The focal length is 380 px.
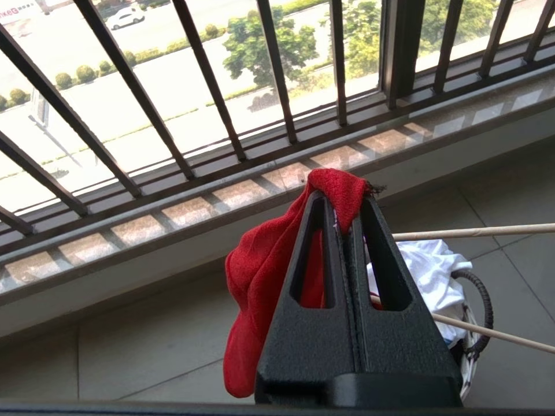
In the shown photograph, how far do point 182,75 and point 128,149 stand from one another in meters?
0.23

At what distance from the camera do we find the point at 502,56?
38.32 inches

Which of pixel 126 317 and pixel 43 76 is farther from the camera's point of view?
pixel 126 317

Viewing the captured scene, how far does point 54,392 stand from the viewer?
1057mm

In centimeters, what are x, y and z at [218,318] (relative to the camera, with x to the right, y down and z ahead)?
(-16.4, 31.4, 107.1)

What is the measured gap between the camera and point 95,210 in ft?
3.02

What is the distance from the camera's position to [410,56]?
0.86 metres

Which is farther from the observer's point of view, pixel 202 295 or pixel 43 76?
pixel 202 295

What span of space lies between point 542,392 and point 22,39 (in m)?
1.26

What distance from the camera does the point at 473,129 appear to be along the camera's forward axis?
0.94 metres

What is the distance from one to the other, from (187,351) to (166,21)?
2.657ft

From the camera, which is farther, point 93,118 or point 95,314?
point 95,314

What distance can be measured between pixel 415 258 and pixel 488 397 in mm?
476

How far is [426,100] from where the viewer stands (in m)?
0.94

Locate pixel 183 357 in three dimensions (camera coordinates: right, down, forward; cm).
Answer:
(-25.4, 40.8, 103.6)

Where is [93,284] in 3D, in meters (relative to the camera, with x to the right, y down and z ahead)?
(-0.477, 0.200, 1.010)

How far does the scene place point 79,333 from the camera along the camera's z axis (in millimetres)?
1130

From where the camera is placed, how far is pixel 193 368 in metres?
1.01

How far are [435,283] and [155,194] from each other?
65.7 centimetres

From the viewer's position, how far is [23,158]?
0.76 metres

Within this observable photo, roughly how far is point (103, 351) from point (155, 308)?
0.576 feet
